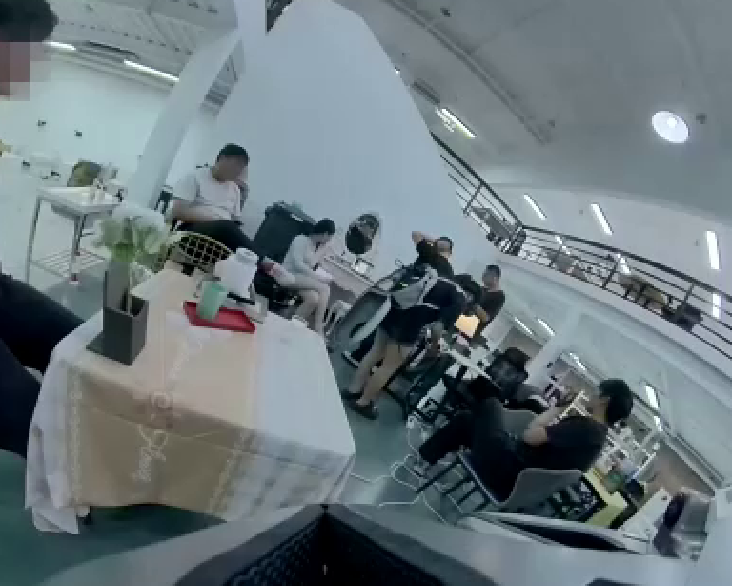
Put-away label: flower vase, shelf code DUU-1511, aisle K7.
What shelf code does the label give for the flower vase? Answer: The label gives the shelf code DUU-1511.
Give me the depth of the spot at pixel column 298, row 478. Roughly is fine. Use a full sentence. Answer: The spot at pixel column 298, row 478 is at a depth of 0.5 m.
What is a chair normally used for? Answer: A chair is normally used for sitting on.
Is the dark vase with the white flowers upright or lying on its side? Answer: Upright
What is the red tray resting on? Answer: The red tray is resting on the table covered with a cloth.
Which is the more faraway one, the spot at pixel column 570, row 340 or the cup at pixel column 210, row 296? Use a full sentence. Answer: For the spot at pixel column 570, row 340 versus the cup at pixel column 210, row 296, the deeper object is the spot at pixel column 570, row 340.
